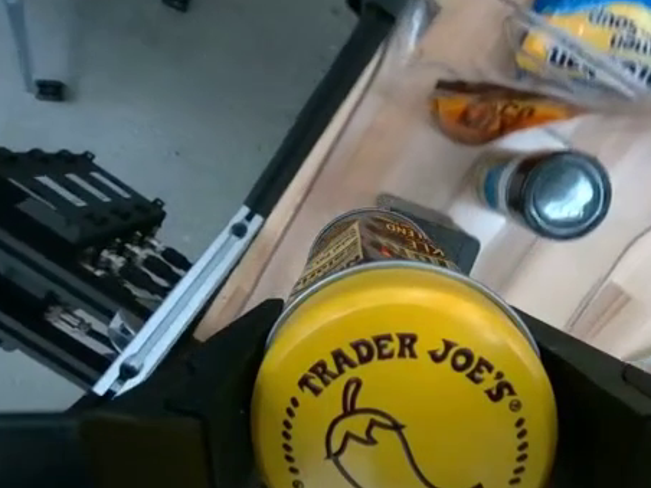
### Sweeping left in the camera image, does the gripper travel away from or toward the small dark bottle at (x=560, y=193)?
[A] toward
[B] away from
B

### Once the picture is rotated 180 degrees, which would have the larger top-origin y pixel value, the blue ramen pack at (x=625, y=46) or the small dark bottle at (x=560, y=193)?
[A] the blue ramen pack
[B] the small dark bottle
A

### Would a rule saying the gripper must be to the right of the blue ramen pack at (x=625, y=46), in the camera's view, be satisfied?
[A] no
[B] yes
A

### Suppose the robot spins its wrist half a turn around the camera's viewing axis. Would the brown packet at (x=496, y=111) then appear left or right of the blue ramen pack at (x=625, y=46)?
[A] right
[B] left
A

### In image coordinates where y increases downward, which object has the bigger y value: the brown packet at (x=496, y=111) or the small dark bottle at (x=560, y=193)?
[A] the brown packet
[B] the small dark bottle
B

